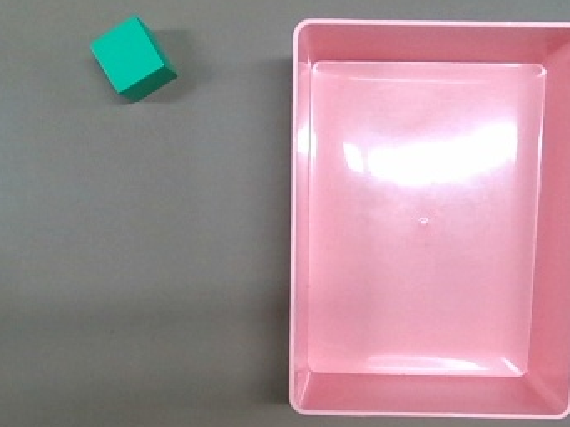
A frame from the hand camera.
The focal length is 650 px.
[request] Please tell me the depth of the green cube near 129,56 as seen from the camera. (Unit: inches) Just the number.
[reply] 22.0
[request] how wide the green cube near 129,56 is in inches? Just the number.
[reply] 2.0
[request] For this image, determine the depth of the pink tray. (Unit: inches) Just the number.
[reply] 24.0
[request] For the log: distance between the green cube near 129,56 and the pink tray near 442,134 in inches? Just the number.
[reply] 11.4
